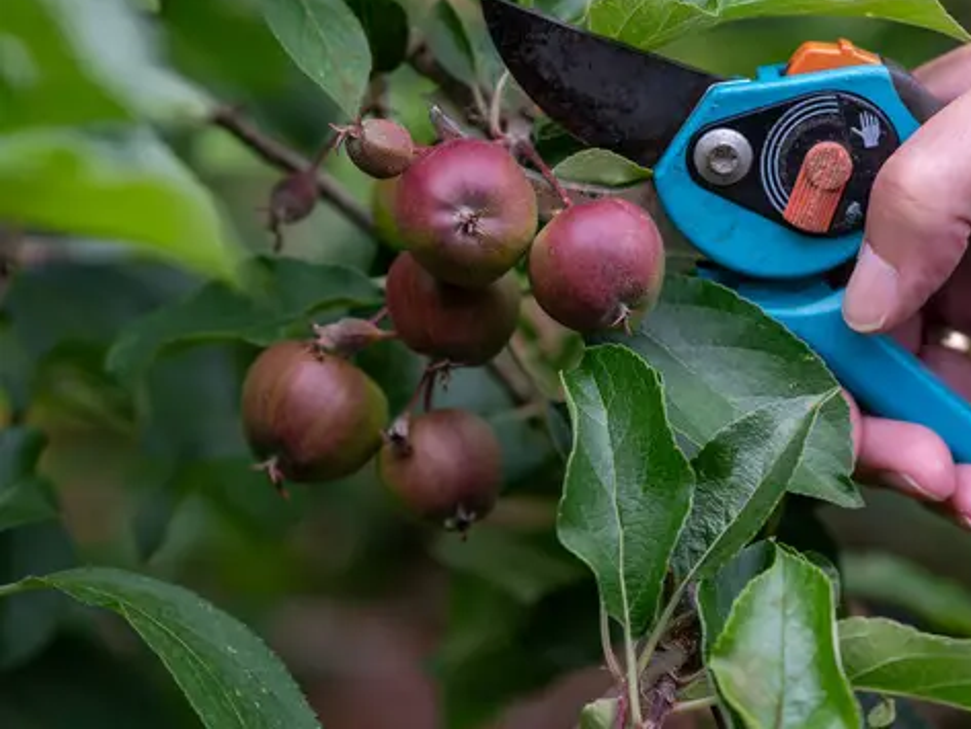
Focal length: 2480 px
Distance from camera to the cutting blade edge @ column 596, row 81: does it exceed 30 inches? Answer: No.
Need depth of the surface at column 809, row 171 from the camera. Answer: 20.1 inches.
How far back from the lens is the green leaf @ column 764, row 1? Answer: 19.5 inches.
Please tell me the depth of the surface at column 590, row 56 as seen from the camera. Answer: 19.8 inches.
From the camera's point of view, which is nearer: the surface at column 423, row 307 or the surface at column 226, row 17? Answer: The surface at column 423, row 307.
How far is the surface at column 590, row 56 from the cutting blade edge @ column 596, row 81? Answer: 0.2 inches.
